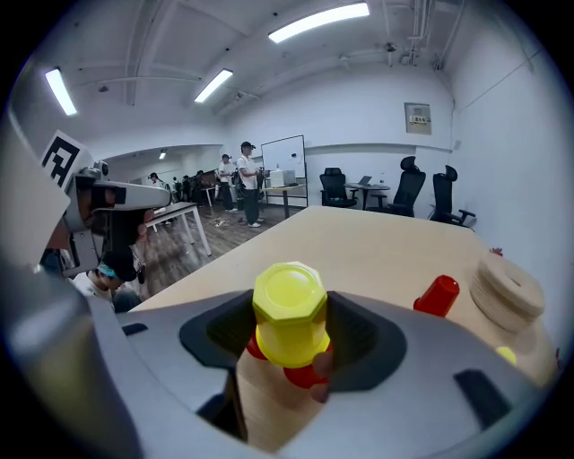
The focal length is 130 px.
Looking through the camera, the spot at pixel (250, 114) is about 3.00 m away.
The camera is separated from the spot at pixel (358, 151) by 2.22 m.
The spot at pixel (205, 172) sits 4.51 m from the camera.
